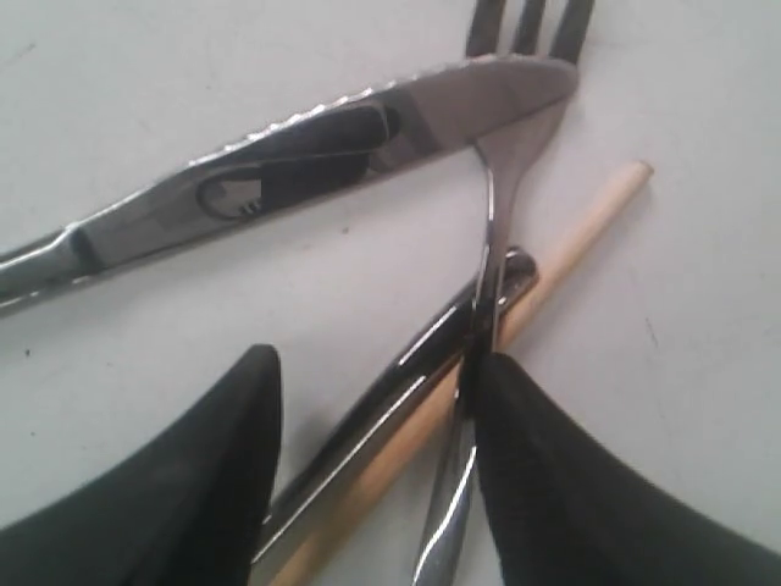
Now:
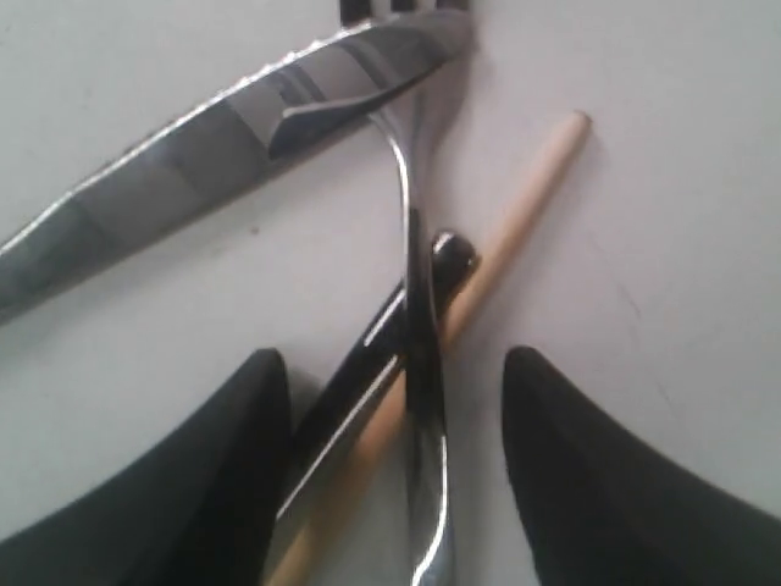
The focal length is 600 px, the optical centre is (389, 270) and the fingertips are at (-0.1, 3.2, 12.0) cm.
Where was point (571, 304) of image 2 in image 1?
[602, 326]
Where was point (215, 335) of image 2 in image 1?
[291, 324]
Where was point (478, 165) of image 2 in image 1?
[552, 196]
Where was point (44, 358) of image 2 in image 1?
[118, 326]
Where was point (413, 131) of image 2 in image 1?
[506, 158]
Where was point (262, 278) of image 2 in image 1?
[341, 276]
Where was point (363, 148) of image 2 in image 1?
[459, 168]
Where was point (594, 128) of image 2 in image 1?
[653, 177]
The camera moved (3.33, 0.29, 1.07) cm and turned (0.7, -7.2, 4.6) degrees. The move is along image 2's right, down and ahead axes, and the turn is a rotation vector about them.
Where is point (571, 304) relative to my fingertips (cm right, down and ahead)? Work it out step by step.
Match in image 1: (602, 326)
Lens distortion: small
Without the rotation = (602, 326) rotated by (-0.7, 7.2, -4.6) degrees = (696, 315)
Parallax in x = 696 - 571 = 125 px
Pixels from centre = 696 - 389 = 307 px
Depth = (focal length × move right - pixels from centre × move ahead) / parallax = (600 × 3.33 - 307 × 1.07) / 125 = (1998 - 328.49) / 125 = 1669.51 / 125 = 13.4 cm
Right of the camera = (x - centre x) × depth / focal length = (571 - 389) × 13.4 / 600 = 4.1 cm
Down from the camera = (y - centre y) × depth / focal length = (304 - 270) × 13.4 / 600 = 0.8 cm
From the fingertips = (right, down, depth) - fingertips = (4.1, 0.8, 13.4) - (-0.1, 3.2, 12.0) = (4.2, -2.4, 1.4) cm
Between the fingers? no
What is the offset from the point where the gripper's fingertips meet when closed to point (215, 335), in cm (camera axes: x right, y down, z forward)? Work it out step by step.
Match in image 1: (291, 324)
Lens distortion: small
Without the rotation = (291, 324) rotated by (-0.7, 7.2, -4.6) degrees = (372, 335)
Parallax in x = 372 - 215 = 157 px
Pixels from centre = 372 - 389 = -17 px
Depth = (focal length × move right - pixels from centre × move ahead) / parallax = (600 × 3.33 - (-17) × 1.07) / 157 = (1998 - (-18.19)) / 157 = 2016.19 / 157 = 12.8 cm
Right of the camera = (x - centre x) × depth / focal length = (215 - 389) × 12.8 / 600 = -3.7 cm
Down from the camera = (y - centre y) × depth / focal length = (335 - 270) × 12.8 / 600 = 1.4 cm
From the fingertips = (right, down, depth) - fingertips = (-3.7, 1.4, 12.8) - (-0.1, 3.2, 12.0) = (-3.6, -1.8, 0.8) cm
Between the fingers? maybe
